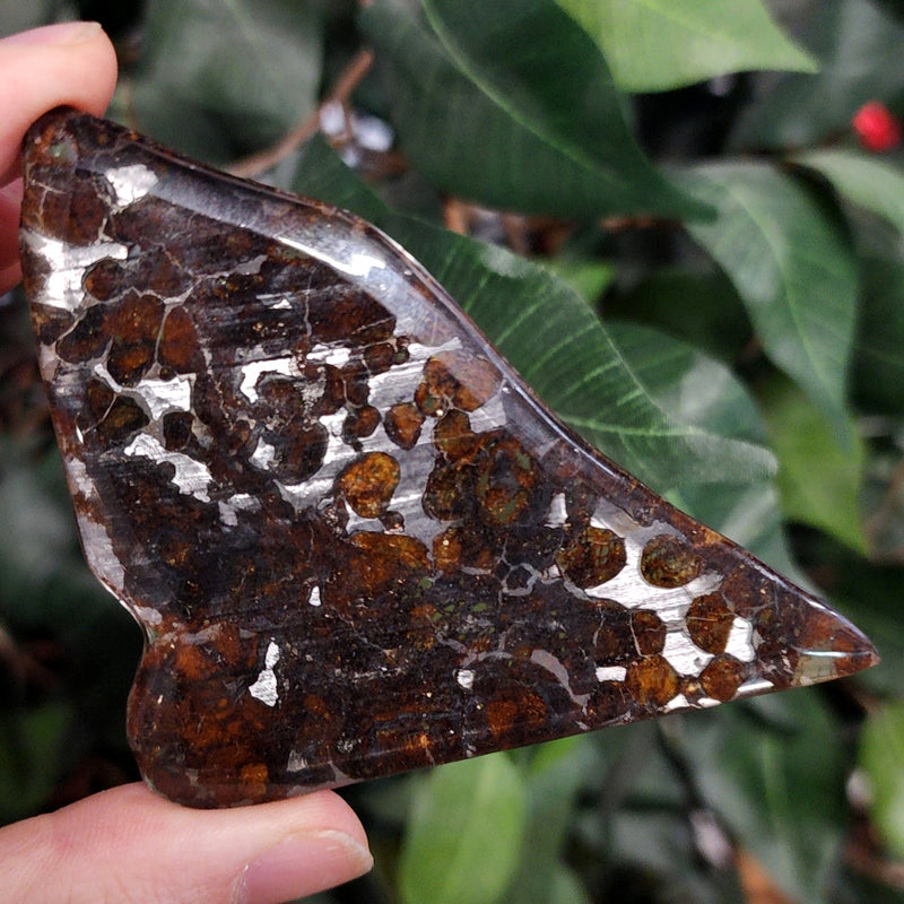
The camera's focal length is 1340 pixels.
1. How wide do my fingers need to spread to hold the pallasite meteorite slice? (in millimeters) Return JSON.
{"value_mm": 68}
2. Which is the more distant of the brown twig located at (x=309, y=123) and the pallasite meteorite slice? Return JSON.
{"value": "brown twig"}
